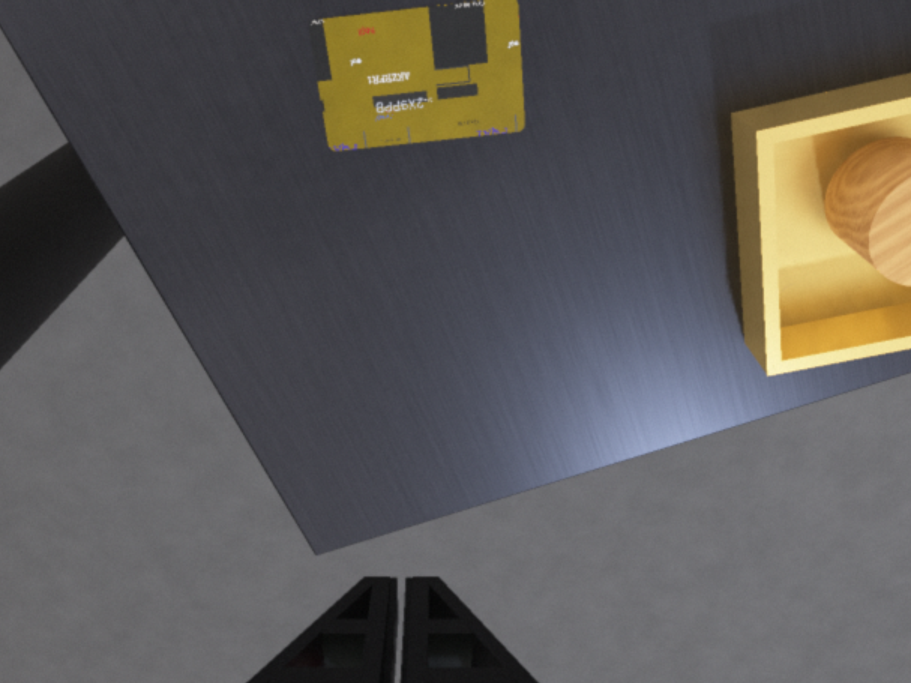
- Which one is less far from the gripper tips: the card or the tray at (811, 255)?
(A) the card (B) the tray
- A
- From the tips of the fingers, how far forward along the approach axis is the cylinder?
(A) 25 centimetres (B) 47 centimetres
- A
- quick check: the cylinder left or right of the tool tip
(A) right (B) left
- A
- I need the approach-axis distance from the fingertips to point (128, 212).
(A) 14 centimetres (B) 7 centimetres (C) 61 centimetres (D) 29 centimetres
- D
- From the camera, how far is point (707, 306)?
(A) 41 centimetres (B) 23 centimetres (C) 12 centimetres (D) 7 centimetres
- A
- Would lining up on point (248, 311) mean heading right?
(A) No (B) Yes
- A
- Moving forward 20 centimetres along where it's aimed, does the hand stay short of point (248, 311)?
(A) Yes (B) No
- A
